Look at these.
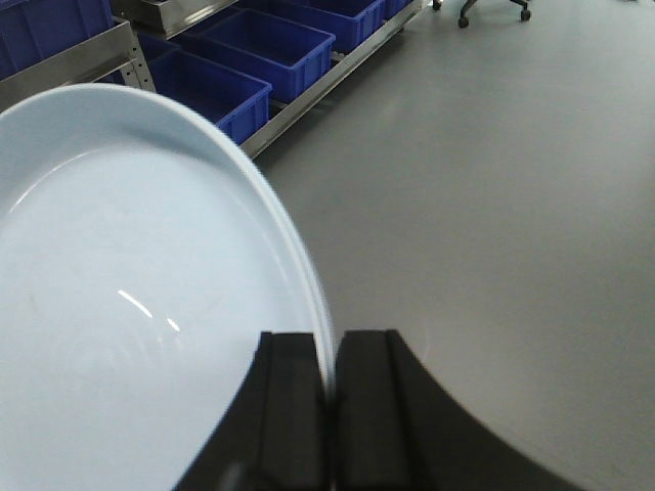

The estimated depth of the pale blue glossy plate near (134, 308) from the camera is 0.6 feet.
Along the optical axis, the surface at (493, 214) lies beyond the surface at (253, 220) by 5.3 feet.
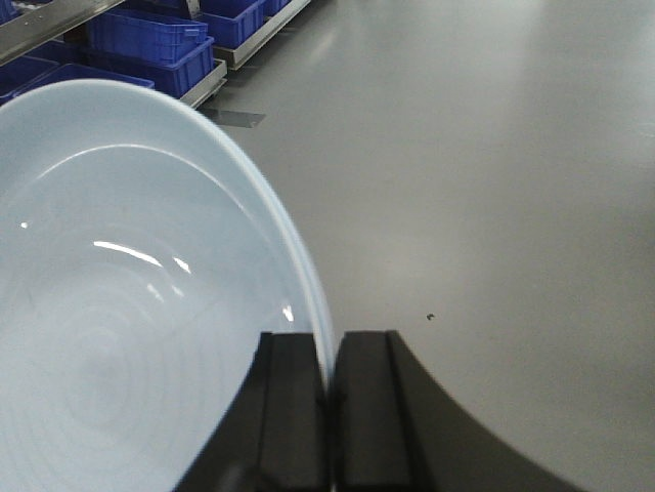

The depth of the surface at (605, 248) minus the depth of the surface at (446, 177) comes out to -1.0 feet.
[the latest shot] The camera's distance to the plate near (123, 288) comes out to 0.5 feet.
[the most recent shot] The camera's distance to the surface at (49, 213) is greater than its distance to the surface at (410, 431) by 0.3 feet.
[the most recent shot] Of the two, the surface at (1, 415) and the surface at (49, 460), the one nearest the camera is the surface at (49, 460).
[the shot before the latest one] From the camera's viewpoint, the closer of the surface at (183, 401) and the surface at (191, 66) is the surface at (183, 401).
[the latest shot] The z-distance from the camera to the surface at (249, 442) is 0.3 feet.
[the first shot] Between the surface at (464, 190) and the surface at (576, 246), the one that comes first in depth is the surface at (576, 246).
